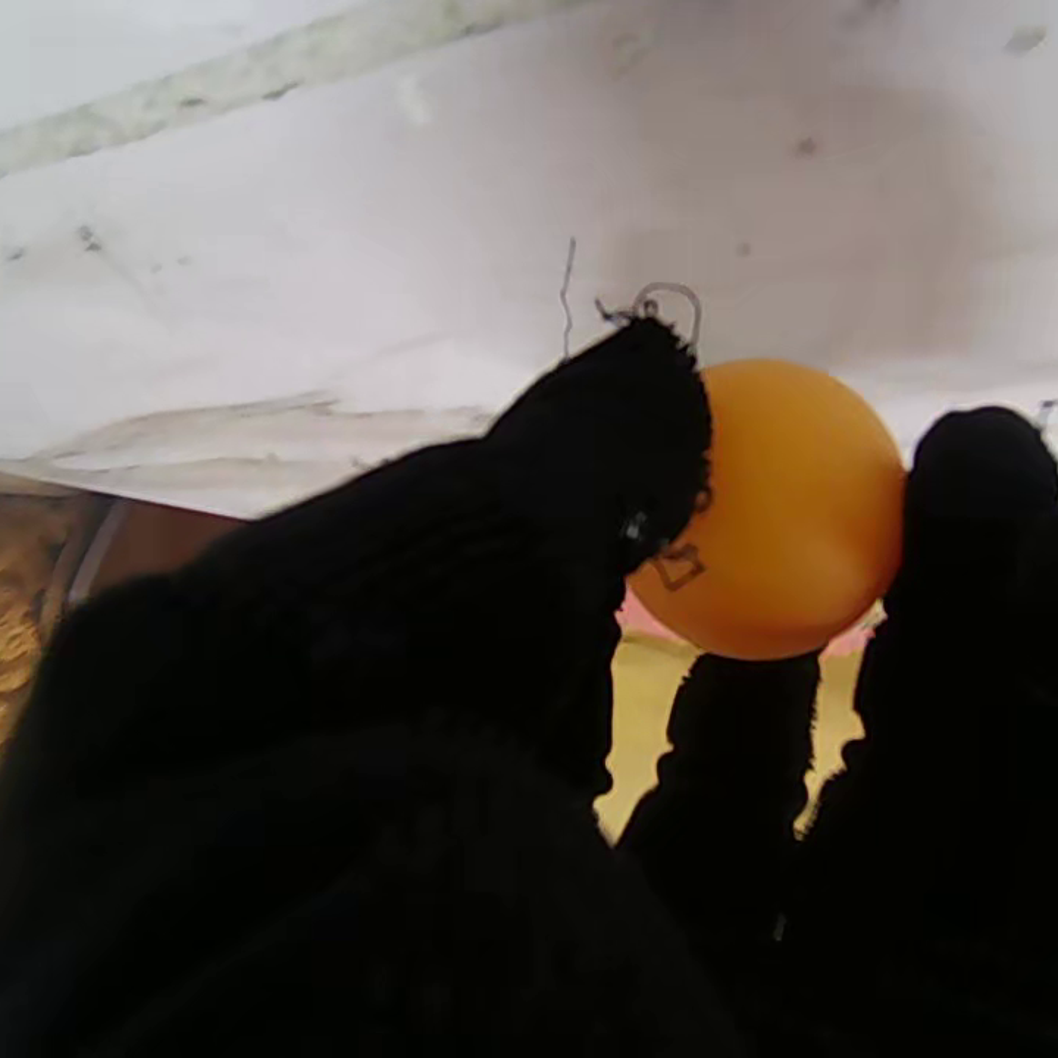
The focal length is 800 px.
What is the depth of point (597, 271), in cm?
16.0
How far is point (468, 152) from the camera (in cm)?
13.6
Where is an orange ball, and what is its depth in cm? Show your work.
Location: (775, 570)
Opposite edges: (734, 657), (832, 378)
Size in the image = √((832 - 734)² + (657 - 378)²) = 296 px
Real size ≈ 4.1 cm
Distance = focal length × real size / size in the image = 800 × 4.1 / 296 = 11.1 cm
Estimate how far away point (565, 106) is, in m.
0.12
